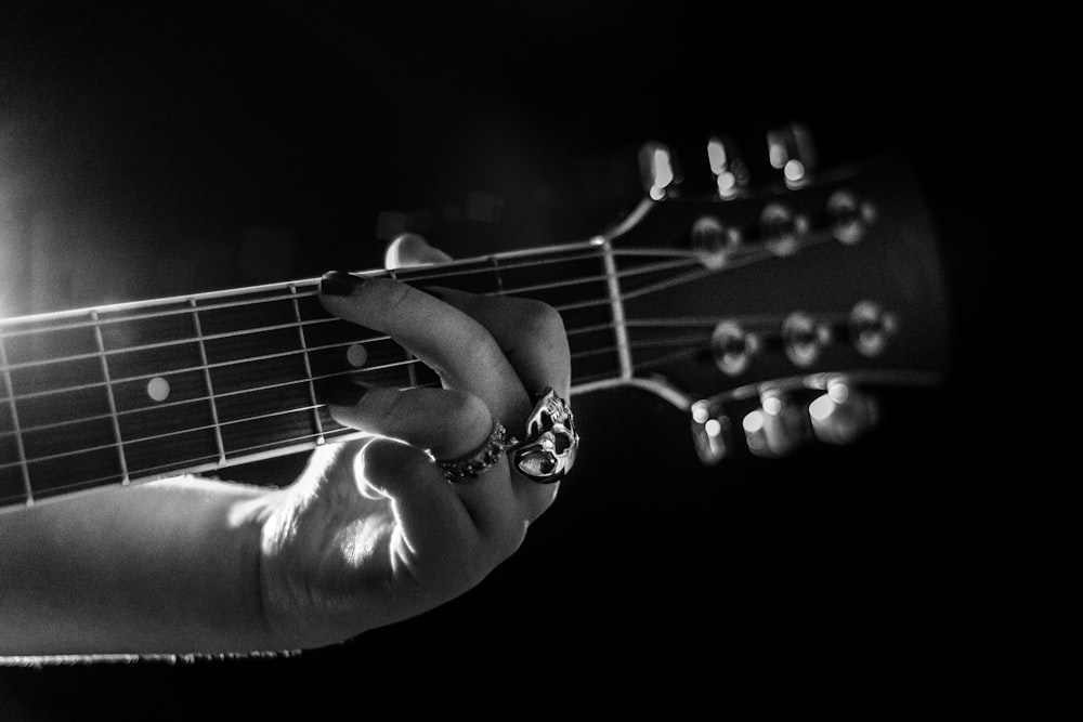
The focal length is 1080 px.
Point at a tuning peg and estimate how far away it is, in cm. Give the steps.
Pixel: (777, 427)
Opposite edges: (745, 436), (808, 416)
Apparent span = sqrt((808 - 745)^2 + (436 - 416)^2) = 66 px
Physical span ≈ 2.3 cm
Distance from the camera = focal length * physical span / apparent span = 1080 * 2.3 / 66 = 37.6 cm
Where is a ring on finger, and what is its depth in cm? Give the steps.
Pixel: (548, 441)
Opposite edges: (539, 483), (556, 392)
Apparent span = sqrt((556 - 539)^2 + (483 - 392)^2) = 93 px
Physical span ≈ 2.4 cm
Distance from the camera = focal length * physical span / apparent span = 1080 * 2.4 / 93 = 27.9 cm
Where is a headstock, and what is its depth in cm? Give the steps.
Pixel: (778, 291)
Opposite edges: (618, 265), (943, 320)
Apparent span = sqrt((943 - 618)^2 + (320 - 265)^2) = 330 px
Physical span ≈ 11.7 cm
Distance from the camera = focal length * physical span / apparent span = 1080 * 11.7 / 330 = 38.3 cm
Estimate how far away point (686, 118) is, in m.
0.520
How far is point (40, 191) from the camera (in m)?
0.335
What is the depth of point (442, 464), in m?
0.280
